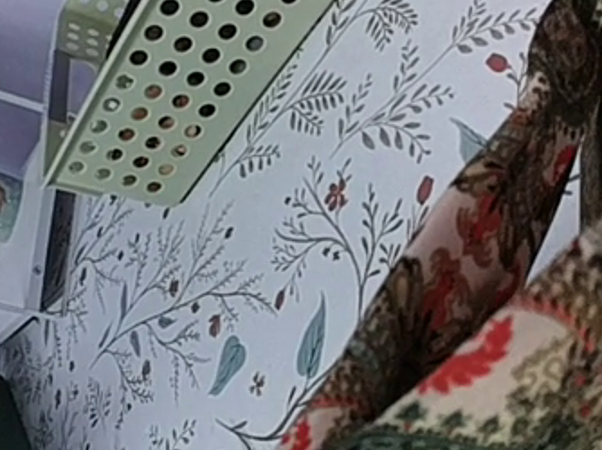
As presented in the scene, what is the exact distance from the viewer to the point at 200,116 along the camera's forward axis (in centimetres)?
30.9

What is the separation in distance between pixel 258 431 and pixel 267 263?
0.074 metres

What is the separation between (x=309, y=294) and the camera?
0.246m

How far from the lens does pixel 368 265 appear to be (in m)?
0.223

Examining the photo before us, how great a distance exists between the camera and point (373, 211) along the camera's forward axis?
22.7cm

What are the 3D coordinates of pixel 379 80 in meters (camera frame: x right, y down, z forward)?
(0.032, -0.058, 0.243)

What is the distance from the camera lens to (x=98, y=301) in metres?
0.436

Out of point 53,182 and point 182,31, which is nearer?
point 182,31

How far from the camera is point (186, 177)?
0.341m

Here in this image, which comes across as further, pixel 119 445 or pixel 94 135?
pixel 119 445

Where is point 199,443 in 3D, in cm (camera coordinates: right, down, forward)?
(-4.8, 10.6, 28.2)

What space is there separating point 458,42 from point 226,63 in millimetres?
122

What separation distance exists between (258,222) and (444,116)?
111 millimetres

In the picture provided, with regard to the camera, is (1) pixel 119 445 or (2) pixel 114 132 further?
(1) pixel 119 445

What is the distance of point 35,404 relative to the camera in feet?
1.707

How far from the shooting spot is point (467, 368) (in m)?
0.060

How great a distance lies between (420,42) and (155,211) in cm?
22.3

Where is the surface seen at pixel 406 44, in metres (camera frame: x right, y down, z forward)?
(0.042, -0.071, 0.234)

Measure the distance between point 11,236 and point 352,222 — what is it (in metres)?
0.481

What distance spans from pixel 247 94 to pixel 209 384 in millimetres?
145

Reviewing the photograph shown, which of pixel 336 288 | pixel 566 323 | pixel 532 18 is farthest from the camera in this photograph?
pixel 336 288

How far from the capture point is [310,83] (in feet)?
0.925

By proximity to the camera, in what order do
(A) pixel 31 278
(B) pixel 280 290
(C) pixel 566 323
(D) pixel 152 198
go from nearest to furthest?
(C) pixel 566 323, (B) pixel 280 290, (D) pixel 152 198, (A) pixel 31 278
